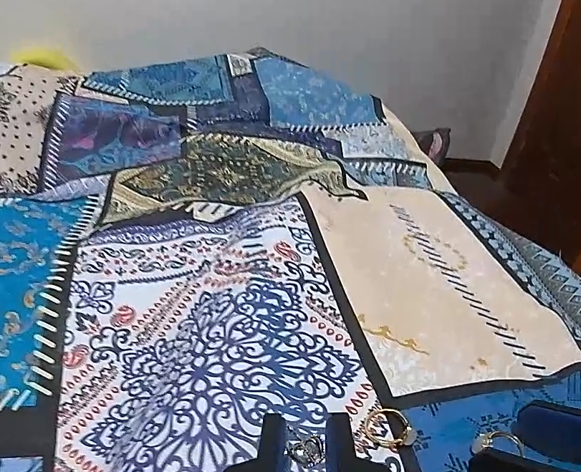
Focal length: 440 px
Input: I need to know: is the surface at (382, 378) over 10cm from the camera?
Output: yes
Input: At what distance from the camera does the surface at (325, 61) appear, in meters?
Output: 1.543m, roughly.
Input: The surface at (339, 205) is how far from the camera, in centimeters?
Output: The surface at (339, 205) sits about 34.1cm away.
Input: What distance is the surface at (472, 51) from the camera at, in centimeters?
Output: Close to 171.5cm.
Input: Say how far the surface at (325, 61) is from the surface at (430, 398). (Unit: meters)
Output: Estimated: 1.546m.
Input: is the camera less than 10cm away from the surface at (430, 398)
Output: no
